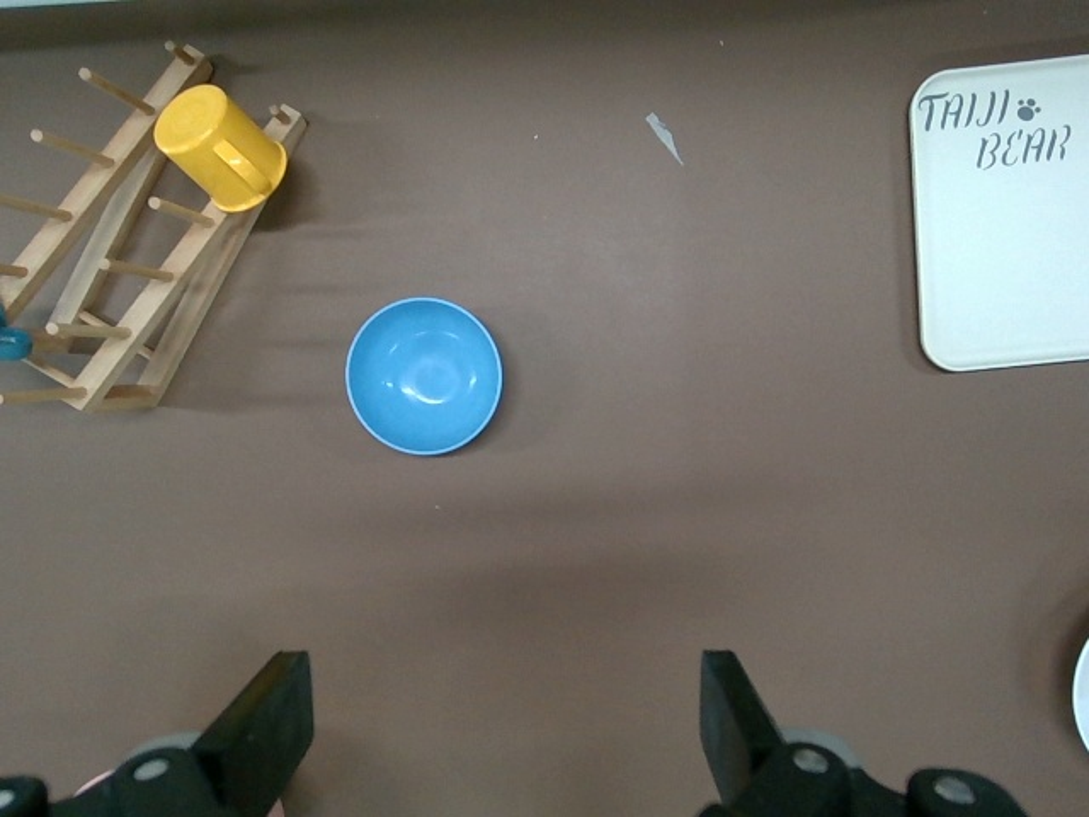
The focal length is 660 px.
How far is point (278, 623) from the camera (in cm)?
63.3
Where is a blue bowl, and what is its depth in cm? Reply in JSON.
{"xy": [426, 370], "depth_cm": 60.3}
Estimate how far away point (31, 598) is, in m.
0.638
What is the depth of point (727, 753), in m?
0.126
